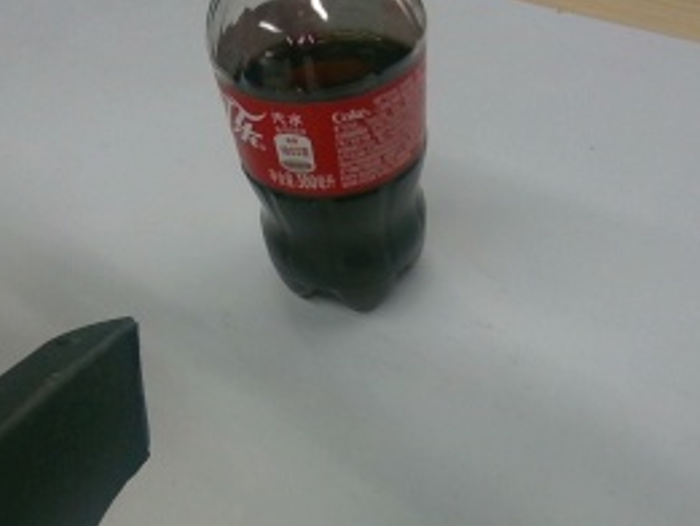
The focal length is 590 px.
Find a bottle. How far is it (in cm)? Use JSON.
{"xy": [331, 151], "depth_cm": 15.9}
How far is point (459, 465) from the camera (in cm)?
19.2
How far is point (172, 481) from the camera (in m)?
0.194
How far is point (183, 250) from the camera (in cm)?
26.0
